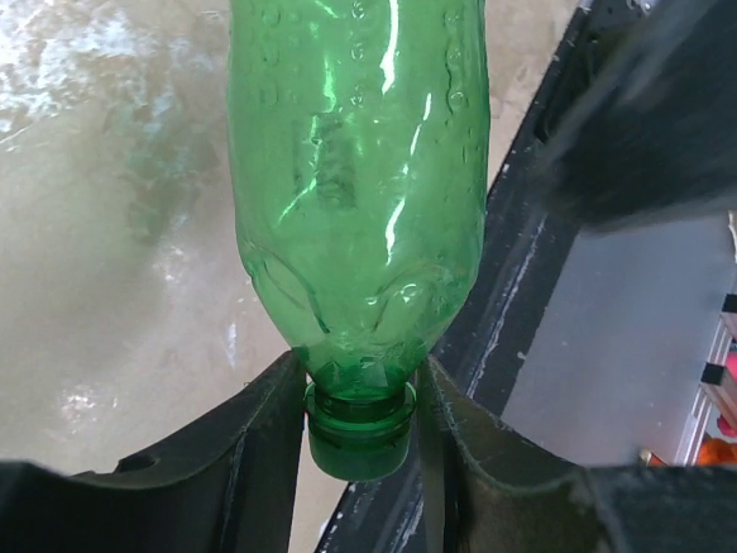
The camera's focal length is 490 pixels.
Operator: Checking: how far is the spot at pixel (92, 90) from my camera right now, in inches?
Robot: 8.3
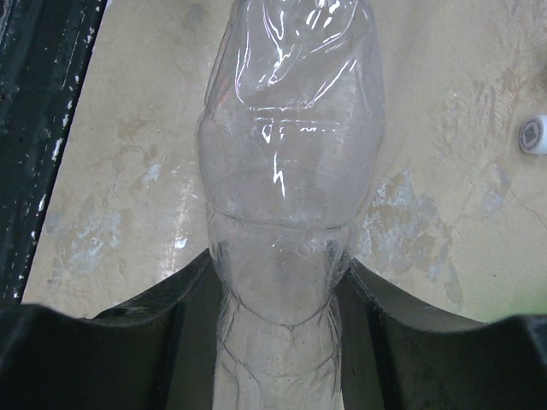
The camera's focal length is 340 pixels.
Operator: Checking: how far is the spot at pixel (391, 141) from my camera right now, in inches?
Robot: 10.7
